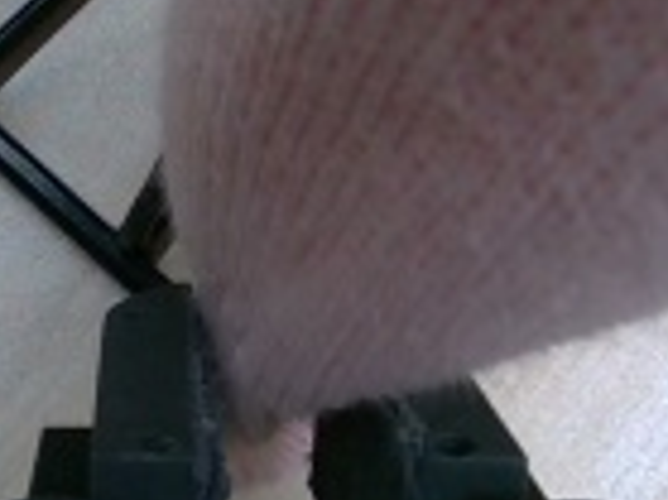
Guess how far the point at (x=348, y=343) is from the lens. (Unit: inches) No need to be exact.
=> 3 in.
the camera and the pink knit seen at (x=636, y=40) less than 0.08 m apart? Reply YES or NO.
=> YES.
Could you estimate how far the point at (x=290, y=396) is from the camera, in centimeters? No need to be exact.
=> 8 cm.
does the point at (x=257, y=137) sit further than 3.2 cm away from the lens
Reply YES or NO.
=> YES.
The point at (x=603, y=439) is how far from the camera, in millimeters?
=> 141 mm.
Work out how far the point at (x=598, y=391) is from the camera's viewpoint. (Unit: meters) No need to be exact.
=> 0.14 m.
